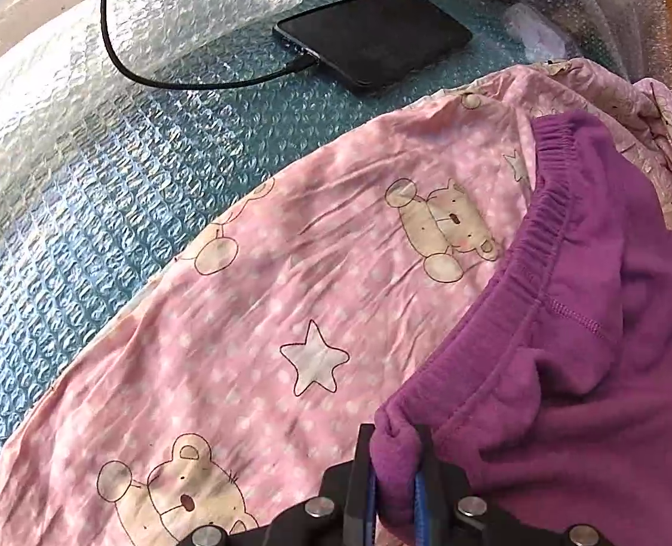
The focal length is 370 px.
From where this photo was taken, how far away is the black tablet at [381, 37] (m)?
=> 0.228 m.
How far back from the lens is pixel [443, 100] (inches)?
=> 8.2 in.
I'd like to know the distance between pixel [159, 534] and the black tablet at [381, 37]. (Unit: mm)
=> 314 mm.
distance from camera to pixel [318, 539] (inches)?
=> 2.5 in.
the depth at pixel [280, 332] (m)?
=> 0.148 m.
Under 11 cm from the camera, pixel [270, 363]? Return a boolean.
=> False
